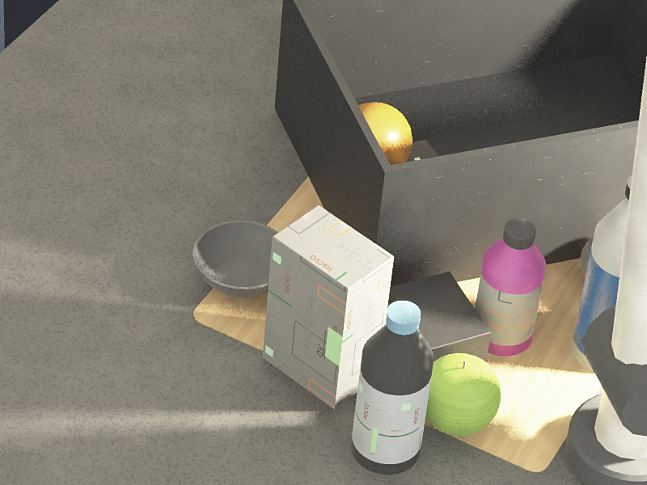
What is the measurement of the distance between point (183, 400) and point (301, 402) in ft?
0.368

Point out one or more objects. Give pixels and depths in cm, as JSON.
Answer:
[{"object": "box", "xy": [324, 303], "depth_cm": 224.3}]

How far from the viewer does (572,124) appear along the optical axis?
2641mm

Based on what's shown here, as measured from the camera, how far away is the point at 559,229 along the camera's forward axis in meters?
2.454

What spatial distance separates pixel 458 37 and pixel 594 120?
172mm

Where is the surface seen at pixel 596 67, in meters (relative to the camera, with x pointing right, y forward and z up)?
(0.303, 2.715, 0.194)

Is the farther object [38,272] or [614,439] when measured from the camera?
[38,272]

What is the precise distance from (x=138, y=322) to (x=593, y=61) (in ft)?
2.136

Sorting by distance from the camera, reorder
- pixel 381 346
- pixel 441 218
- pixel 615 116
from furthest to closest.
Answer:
pixel 615 116, pixel 441 218, pixel 381 346

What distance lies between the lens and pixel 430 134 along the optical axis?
261.3 centimetres

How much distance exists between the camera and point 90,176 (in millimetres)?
2532

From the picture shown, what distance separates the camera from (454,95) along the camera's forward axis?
2662mm

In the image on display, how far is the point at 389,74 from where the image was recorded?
8.663 ft

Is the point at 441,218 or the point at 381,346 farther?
the point at 441,218

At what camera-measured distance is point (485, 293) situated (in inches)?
92.37

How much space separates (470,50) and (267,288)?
1.396 feet

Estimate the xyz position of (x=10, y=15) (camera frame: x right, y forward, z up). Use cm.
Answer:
(-48.7, 381.4, 35.4)

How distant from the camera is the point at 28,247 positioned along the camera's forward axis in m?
2.449
